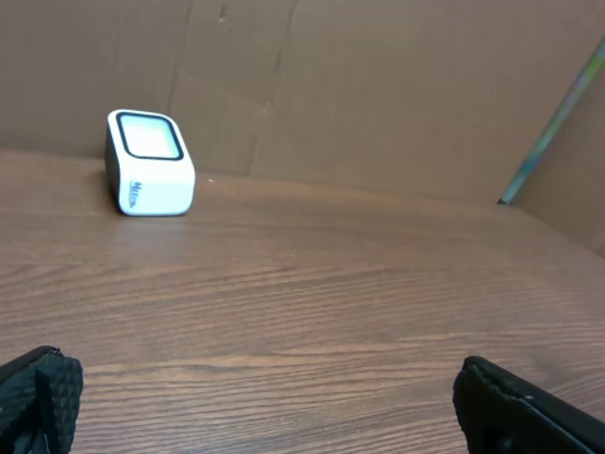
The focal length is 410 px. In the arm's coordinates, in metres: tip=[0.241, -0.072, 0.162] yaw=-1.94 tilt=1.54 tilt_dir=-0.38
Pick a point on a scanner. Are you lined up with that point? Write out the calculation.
Scanner: pixel (148, 164)
Spot straight below the gripper: below the image
Gap right in the image: about -0.100 m
Gap up in the image: about 0.371 m
Image right, in the arm's axes = (cos(yaw), sin(yaw)) = (cos(-1.94), sin(-1.94)) = (-0.361, -0.933)
Image up, in the arm's axes = (-sin(yaw), cos(yaw)) = (0.933, -0.361)
Move = gap right * image right + gap up * image up = -0.100 * (-0.361, -0.933) + 0.371 * (0.933, -0.361) = (0.382, -0.041) m
Target = tip + move = (0.241, -0.072) + (0.382, -0.041) = (0.623, -0.113) m
Distance to move = sqrt(0.382^2 + (-0.041)^2) = 0.384 m
Lined up (within 0.02 m)? 0.384 >= 0.02, so no
